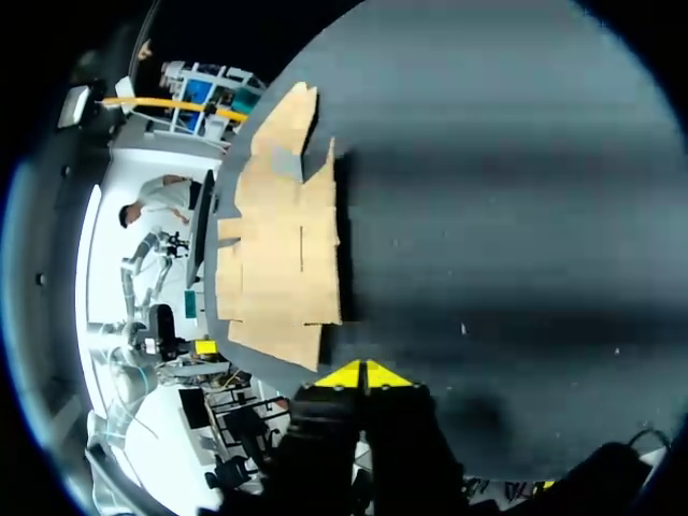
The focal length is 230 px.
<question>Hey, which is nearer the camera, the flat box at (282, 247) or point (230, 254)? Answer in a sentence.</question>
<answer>Comparing the flat box at (282, 247) and point (230, 254), the smaller distance from the camera belongs to the flat box at (282, 247).</answer>
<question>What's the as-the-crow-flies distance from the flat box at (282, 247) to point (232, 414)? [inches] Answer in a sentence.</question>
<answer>The real-world distance between the flat box at (282, 247) and point (232, 414) is approximately 104.1 inches.</answer>
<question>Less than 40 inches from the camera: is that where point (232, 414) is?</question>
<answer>No</answer>
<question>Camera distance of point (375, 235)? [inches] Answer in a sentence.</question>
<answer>The distance between the camera and point (375, 235) comes out to 5.8 inches.</answer>
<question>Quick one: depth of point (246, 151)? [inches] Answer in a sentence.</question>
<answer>The camera is separated from point (246, 151) by 16.5 inches.</answer>
